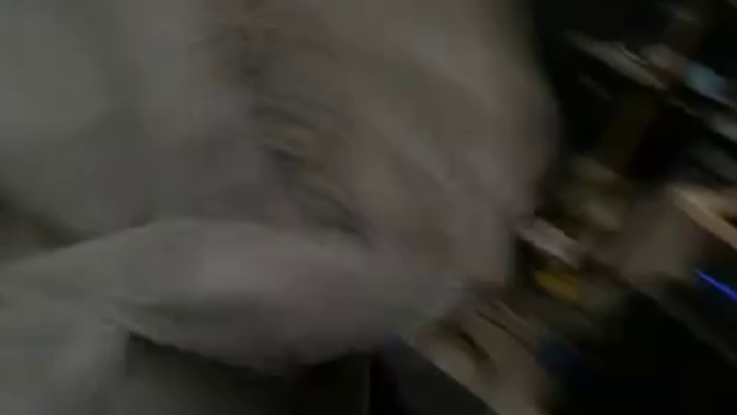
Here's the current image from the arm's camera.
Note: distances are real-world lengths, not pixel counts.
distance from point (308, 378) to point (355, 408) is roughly one centimetre
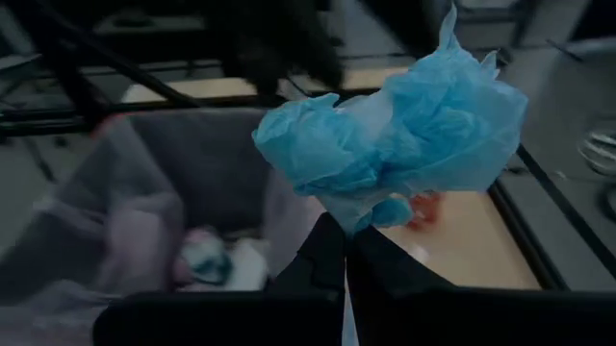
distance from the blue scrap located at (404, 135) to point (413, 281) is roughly four centimetres
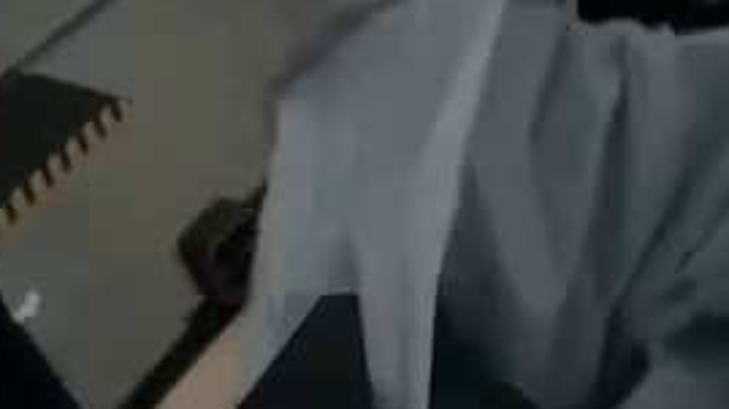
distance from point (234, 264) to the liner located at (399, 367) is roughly forty-nine centimetres
